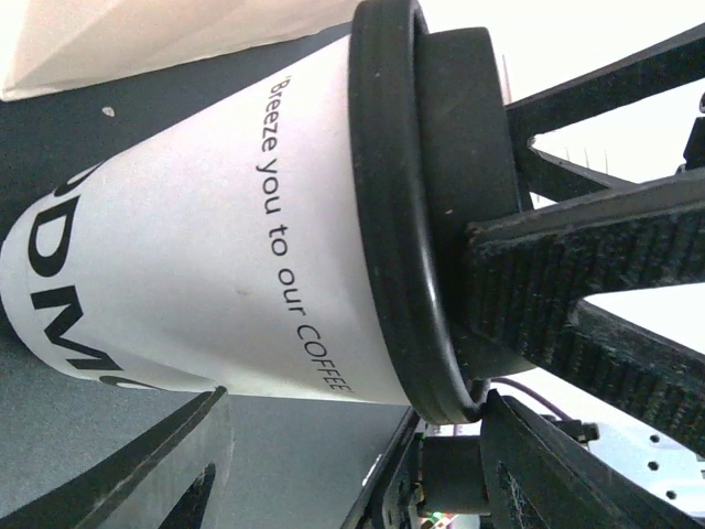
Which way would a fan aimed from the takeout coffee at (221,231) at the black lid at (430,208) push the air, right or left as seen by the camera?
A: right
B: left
A
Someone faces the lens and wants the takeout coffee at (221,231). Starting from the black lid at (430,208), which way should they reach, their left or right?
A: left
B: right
B
